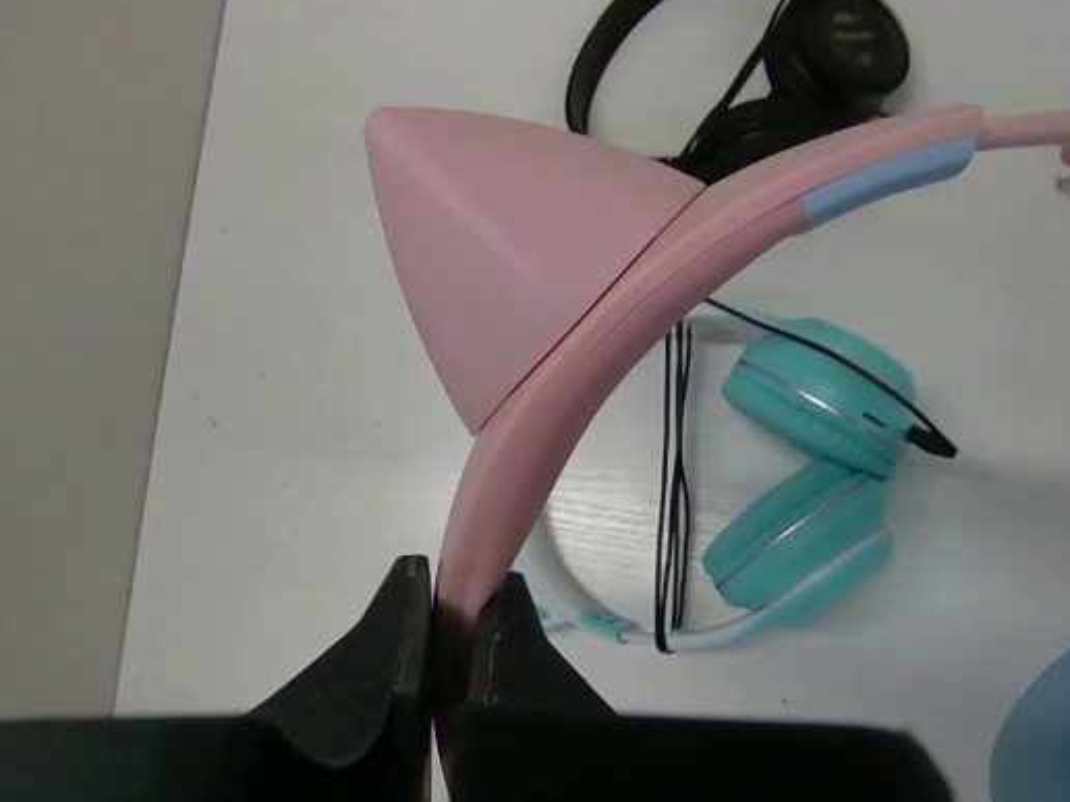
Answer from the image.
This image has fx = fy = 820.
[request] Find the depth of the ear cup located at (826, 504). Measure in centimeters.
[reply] 34 cm.
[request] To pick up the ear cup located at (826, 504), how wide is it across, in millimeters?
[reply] 38 mm.
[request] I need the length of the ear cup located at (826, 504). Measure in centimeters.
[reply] 8 cm.
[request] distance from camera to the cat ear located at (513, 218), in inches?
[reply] 4 in.
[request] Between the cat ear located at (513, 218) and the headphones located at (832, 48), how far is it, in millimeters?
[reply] 368 mm.
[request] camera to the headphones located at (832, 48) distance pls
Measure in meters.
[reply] 0.39 m.
